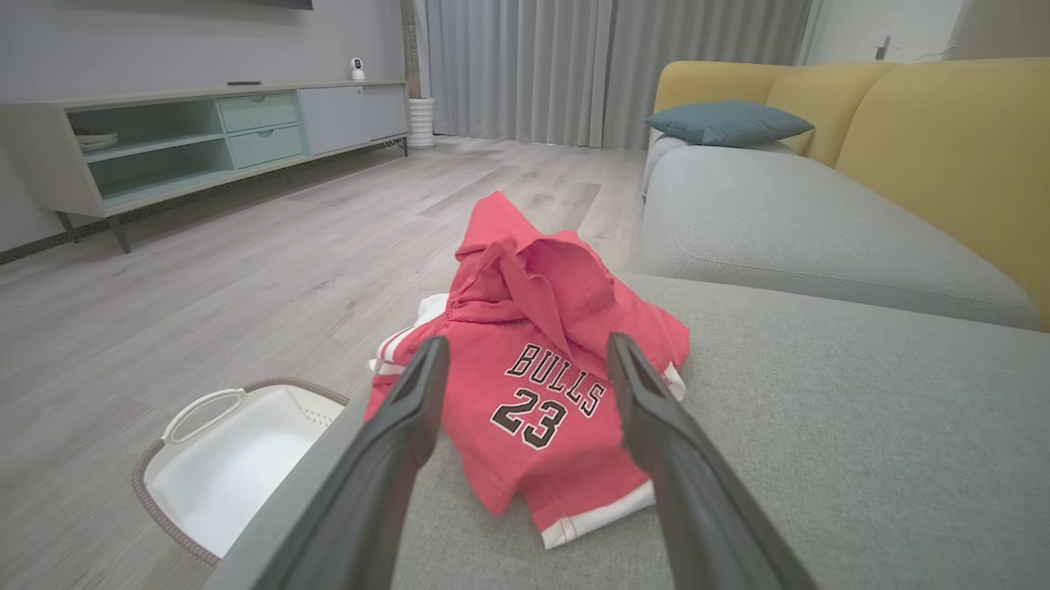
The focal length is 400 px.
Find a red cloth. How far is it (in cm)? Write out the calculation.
Position in the image: (541, 304)
Opposite edges: (469, 481), (609, 271)
Apparent size = √((609 - 469)² + (481 - 271)²) = 252 px
Physical size ≈ 14.3 cm
Depth = focal length × physical size / apparent size = 400 × 14.3 / 252 = 22.7 cm
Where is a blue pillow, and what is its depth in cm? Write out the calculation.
Position in the image: (734, 124)
Opposite edges: (648, 124), (811, 124)
Apparent size = 811 - 648 = 163 px
Physical size ≈ 63.9 cm
Depth = focal length × physical size / apparent size = 400 × 63.9 / 163 = 156.8 cm
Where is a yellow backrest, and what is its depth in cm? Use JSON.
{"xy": [946, 150], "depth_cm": 84.7}
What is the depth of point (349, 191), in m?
2.111
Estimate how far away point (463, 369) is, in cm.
24.2
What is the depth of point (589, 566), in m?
0.198
